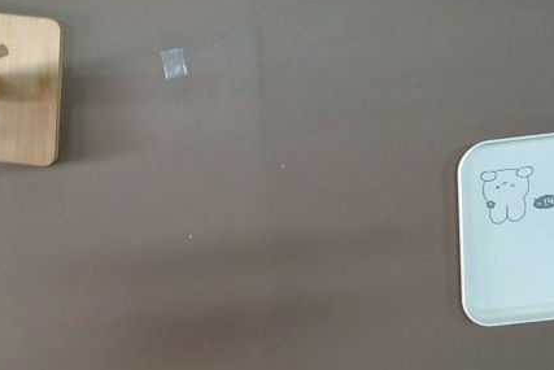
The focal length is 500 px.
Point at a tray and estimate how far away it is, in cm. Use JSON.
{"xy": [544, 200], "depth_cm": 57.2}
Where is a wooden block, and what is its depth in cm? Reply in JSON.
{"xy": [16, 133], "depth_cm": 56.9}
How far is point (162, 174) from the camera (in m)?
0.581
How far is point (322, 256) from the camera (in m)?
0.594
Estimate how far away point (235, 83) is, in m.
0.558
